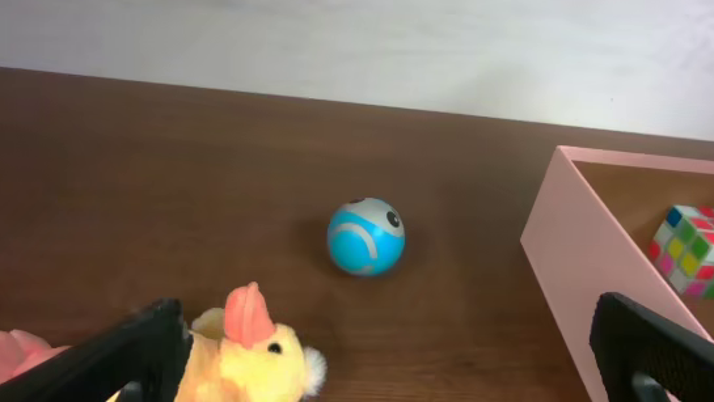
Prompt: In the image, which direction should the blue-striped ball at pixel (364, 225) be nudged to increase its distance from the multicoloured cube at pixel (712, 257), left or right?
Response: Left.

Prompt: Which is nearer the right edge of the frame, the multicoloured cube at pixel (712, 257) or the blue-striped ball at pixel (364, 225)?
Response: The multicoloured cube.

